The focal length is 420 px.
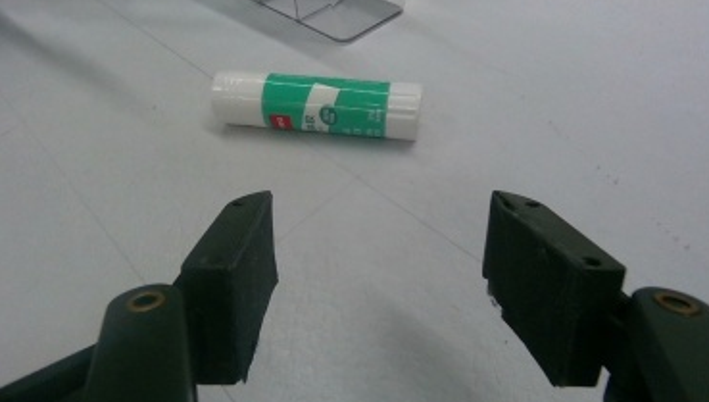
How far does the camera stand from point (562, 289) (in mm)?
75

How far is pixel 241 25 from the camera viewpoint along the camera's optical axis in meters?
0.271

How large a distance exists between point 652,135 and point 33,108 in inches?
12.53

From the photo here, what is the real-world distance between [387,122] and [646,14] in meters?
0.199

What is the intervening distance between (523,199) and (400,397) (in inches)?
2.86

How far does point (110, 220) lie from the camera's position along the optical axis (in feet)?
0.569

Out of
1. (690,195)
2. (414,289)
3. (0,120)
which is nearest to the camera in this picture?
(414,289)

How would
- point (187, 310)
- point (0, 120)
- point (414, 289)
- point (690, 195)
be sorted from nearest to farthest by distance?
point (187, 310)
point (414, 289)
point (690, 195)
point (0, 120)

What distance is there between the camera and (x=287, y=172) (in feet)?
0.613

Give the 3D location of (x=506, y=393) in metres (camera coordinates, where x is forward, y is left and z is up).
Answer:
(0.128, -0.046, -0.059)

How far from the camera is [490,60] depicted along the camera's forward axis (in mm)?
234

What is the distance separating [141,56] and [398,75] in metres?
0.160

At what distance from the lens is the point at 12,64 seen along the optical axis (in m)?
0.255

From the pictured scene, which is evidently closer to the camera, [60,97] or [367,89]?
[367,89]

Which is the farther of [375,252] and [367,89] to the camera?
[367,89]

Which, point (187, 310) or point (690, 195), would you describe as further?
point (690, 195)

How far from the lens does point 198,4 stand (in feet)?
0.967

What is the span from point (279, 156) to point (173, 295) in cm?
13.0

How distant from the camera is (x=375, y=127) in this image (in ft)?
0.610

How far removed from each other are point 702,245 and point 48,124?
0.997 ft

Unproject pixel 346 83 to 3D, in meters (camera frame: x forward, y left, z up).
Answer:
(0.186, 0.004, 0.052)

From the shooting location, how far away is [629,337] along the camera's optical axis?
0.218ft

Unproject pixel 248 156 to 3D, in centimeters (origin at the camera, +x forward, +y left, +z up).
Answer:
(19.4, 4.9, 2.1)
